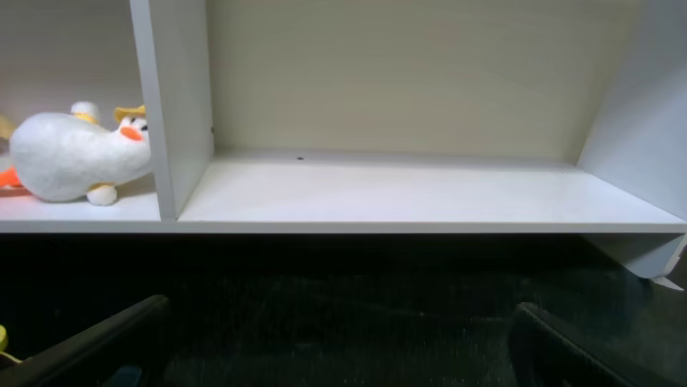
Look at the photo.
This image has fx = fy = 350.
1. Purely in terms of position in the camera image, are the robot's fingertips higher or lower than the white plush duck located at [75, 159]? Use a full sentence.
In the camera image, the robot's fingertips appear lower than the white plush duck located at [75, 159].
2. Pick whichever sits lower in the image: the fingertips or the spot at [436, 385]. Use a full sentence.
The spot at [436, 385] is lower in the image.
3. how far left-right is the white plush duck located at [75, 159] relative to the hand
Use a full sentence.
The horizontal offset in the image from the tool tip to the white plush duck located at [75, 159] is 0.226m left.
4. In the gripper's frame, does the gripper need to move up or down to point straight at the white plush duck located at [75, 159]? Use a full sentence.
For pointing at the white plush duck located at [75, 159], the required vertical shift in the gripper's frame is down.
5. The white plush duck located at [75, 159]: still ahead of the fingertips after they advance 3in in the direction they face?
yes
